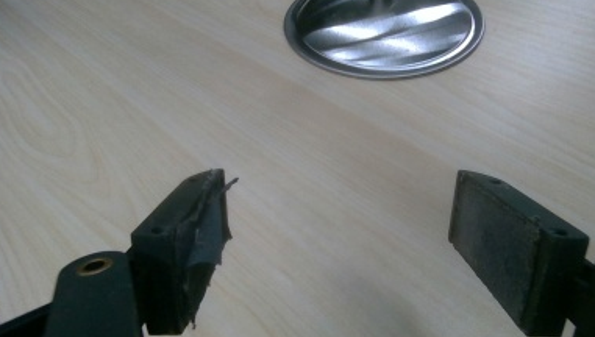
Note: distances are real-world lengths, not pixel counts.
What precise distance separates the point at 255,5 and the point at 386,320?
0.859ft

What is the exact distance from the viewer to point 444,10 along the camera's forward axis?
0.246m

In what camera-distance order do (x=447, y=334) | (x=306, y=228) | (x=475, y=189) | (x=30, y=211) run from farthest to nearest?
(x=30, y=211) → (x=306, y=228) → (x=447, y=334) → (x=475, y=189)

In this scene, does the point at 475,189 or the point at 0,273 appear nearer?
the point at 475,189

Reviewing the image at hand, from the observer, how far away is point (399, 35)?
23.5 cm

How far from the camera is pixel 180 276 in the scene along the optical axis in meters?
0.068

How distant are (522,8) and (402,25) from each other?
0.097m

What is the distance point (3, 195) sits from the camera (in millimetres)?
193

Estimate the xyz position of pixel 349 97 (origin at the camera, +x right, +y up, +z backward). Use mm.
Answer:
(32, 44, -211)

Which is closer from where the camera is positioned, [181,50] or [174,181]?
[174,181]

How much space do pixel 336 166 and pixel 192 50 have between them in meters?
0.154

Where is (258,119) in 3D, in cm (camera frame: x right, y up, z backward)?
(-2.4, 3.0, -20.7)

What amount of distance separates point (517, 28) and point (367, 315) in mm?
228

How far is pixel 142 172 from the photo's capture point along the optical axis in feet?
0.631

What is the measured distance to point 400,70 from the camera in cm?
21.6

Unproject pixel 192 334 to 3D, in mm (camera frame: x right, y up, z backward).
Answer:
(-43, -68, -139)

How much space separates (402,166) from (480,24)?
0.139 m

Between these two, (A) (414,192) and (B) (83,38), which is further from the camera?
(B) (83,38)

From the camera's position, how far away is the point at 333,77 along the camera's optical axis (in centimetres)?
22.4

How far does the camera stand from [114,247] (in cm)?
16.6

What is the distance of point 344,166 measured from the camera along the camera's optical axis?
180 millimetres

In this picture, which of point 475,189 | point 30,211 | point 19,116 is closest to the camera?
point 475,189

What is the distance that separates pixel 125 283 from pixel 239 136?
0.481ft
